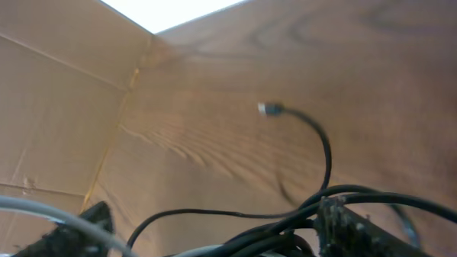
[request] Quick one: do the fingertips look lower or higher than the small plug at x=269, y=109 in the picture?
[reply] Lower
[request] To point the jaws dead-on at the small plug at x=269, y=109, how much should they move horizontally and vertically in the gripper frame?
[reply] Right 8.8 centimetres, down 4.8 centimetres
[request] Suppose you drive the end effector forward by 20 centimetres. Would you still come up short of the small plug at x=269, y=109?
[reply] Yes
